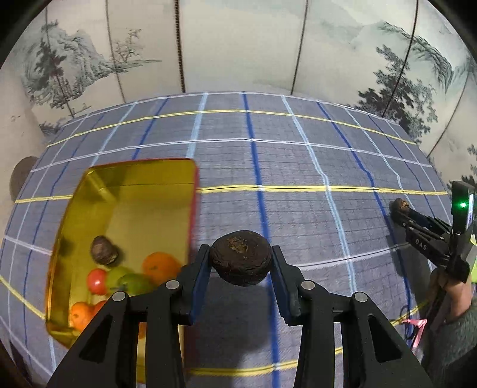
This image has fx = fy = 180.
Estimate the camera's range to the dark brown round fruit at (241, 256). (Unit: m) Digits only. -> 0.099
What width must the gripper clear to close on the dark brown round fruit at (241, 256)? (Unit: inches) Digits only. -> 1.4
